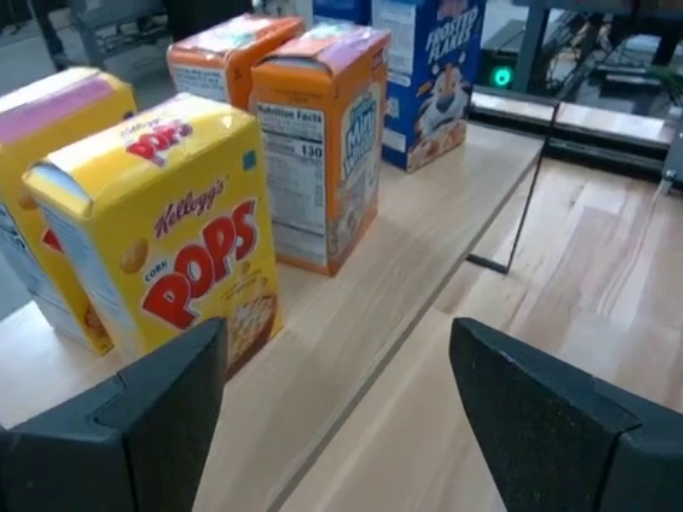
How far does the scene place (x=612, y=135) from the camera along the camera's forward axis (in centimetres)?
65.9

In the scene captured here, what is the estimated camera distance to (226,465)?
191 mm

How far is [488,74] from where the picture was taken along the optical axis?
83.54 inches

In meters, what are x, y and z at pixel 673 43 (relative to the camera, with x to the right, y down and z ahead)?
(1.651, -1.061, 2.435)

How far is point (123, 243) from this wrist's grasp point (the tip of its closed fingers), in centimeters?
8.0

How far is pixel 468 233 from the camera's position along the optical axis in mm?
303

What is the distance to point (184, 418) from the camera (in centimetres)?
7.6

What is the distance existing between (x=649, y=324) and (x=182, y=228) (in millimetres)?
435

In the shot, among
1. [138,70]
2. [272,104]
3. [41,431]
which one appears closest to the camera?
[41,431]

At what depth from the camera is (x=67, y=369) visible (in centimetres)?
22.7

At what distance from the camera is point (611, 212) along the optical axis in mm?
557

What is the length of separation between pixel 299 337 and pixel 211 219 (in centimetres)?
9.6

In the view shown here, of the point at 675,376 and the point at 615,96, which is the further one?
the point at 615,96

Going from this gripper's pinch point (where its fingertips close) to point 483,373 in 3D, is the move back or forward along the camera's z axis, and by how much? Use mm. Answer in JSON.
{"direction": "back", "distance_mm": 17}

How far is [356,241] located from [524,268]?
26.8 cm

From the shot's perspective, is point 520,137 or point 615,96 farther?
point 615,96

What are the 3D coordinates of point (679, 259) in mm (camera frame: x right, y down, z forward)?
(343, 4, 495)

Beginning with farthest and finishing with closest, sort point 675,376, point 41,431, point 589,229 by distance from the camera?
point 589,229
point 675,376
point 41,431

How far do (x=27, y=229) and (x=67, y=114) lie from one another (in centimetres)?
5.0

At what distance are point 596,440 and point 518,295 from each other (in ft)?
1.388

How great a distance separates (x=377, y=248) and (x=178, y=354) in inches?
8.70

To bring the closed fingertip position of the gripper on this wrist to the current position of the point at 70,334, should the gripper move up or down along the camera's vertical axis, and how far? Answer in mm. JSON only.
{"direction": "down", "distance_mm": 23}

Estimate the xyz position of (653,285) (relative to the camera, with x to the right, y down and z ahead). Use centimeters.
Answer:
(30.1, 2.8, 46.9)

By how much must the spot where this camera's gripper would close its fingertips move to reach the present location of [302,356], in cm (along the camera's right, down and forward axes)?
(-2.1, 3.1, 12.2)

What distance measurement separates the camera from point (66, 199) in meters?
0.131

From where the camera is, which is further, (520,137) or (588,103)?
(588,103)

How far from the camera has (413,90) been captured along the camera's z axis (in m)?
0.318
